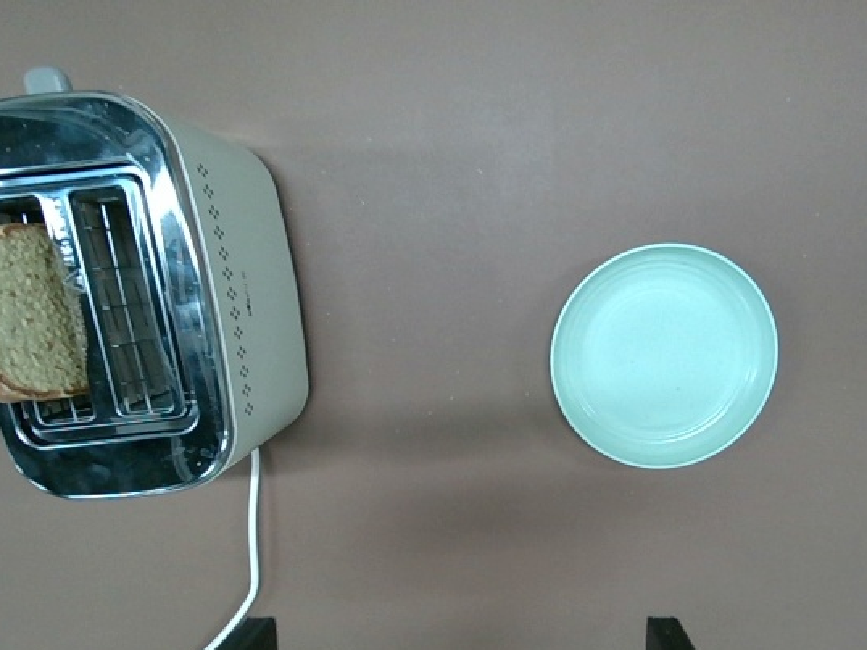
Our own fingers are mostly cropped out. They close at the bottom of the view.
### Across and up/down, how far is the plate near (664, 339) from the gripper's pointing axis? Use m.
right: 0.154 m; up: 0.076 m

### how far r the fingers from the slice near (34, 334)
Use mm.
361 mm

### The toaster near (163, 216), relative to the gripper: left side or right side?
left

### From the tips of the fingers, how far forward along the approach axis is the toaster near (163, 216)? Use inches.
8.7 in

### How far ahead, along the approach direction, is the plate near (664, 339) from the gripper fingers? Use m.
0.403 m

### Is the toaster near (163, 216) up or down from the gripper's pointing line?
up

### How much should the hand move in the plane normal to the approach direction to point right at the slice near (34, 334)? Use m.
left: 0.276 m; up: 0.080 m

